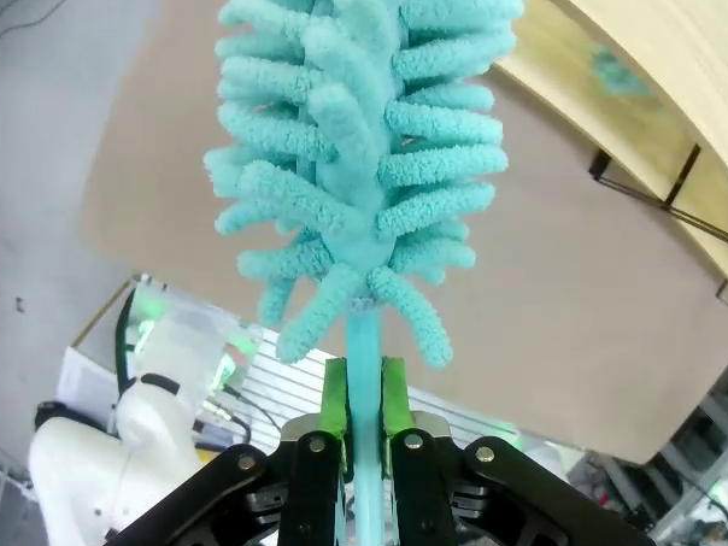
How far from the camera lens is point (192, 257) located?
1.770 ft

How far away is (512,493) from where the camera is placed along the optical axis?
0.09 meters

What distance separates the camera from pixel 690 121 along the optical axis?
0.17 meters

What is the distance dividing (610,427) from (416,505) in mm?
836

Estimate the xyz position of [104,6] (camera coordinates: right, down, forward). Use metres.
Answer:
(-0.893, -0.913, 1.111)

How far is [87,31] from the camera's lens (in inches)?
44.71

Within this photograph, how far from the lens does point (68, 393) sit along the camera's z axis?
1.05 metres

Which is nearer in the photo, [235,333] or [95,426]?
[235,333]

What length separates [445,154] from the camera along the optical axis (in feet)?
0.33

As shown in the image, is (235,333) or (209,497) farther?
(235,333)

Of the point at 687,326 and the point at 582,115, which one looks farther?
the point at 687,326

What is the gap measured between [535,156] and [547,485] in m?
0.51

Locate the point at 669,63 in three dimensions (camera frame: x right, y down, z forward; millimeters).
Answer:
(147, -102, 157)

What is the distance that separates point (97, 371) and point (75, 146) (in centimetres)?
81.9

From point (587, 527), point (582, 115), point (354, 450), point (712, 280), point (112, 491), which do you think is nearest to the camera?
point (587, 527)

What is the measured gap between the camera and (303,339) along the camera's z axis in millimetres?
109

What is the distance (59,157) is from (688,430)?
3267mm

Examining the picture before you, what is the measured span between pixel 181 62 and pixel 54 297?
1524 mm

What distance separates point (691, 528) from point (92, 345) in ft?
7.91

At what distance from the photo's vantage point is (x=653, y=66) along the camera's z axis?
158 millimetres

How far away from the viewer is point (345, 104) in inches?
3.35

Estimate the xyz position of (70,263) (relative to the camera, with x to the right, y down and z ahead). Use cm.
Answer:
(-114.1, -3.9, 143.7)

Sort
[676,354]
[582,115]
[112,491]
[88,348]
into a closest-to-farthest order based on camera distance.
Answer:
[582,115], [112,491], [676,354], [88,348]
